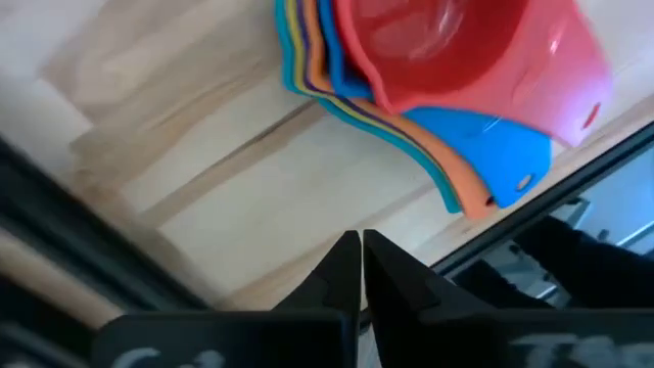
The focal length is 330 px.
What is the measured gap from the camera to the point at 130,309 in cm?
19.1

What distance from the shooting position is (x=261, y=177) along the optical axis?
0.185 m

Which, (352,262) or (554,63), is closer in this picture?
(352,262)

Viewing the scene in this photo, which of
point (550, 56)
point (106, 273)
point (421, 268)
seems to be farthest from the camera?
point (106, 273)

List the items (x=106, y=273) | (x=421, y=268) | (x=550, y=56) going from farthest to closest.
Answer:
(x=106, y=273)
(x=550, y=56)
(x=421, y=268)

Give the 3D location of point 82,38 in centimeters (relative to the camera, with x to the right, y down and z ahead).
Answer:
(-10.2, -6.1, 13.4)

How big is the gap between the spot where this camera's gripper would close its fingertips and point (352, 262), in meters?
0.030

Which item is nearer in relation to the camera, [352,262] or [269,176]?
[352,262]

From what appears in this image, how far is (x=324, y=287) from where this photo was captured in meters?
0.067

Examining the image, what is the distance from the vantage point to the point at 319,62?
12.6cm

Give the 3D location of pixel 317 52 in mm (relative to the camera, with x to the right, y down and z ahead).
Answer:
(-5, -50, 124)

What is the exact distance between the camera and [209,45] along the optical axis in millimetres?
147

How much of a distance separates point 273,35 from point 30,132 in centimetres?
11.7

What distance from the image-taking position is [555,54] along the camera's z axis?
0.129 meters

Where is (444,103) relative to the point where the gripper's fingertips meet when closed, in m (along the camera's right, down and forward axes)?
(0.035, -0.052, 0.021)

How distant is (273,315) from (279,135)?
0.148 m

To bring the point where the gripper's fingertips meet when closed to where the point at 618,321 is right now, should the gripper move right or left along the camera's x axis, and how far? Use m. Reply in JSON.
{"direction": "right", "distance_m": 0.021}

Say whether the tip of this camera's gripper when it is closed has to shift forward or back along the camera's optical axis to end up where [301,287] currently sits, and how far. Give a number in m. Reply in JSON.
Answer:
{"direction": "back", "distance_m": 0.042}

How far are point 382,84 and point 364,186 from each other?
0.090 meters

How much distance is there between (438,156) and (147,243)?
163 mm

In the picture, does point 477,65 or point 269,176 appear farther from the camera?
point 269,176

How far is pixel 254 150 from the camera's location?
0.176m

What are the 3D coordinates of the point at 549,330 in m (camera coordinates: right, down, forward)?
(0.024, 0.015, 0.035)

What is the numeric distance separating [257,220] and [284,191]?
25 mm

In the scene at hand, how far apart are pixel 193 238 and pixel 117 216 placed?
41 millimetres

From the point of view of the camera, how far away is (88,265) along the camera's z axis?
0.171 meters

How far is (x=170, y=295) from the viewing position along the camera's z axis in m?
0.194
